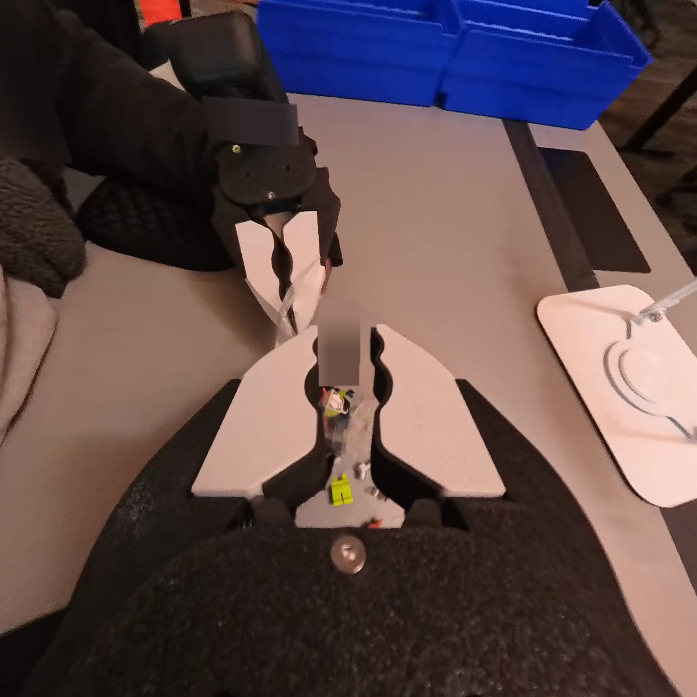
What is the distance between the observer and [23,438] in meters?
0.233

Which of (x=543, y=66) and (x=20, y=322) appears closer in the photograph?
(x=20, y=322)

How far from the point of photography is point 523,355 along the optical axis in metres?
0.316

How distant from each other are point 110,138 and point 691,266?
2273 mm

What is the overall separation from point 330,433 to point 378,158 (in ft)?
1.318

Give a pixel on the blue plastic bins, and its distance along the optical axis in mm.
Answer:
(471, 56), 426 mm

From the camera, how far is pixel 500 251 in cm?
37.7

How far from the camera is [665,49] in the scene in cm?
260.5

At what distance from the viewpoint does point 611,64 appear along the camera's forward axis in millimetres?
429

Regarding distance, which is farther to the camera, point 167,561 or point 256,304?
point 256,304

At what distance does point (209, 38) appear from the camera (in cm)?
13.2

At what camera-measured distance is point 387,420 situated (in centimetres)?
8.0

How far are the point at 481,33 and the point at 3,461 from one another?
0.708 metres

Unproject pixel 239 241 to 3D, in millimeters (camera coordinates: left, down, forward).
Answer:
(82, -81, 220)

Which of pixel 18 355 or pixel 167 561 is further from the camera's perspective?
pixel 18 355

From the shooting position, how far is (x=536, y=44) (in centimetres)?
41.0

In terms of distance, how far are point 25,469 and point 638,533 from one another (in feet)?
1.657

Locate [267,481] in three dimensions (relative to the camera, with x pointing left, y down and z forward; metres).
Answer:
(0.018, 0.029, 0.065)
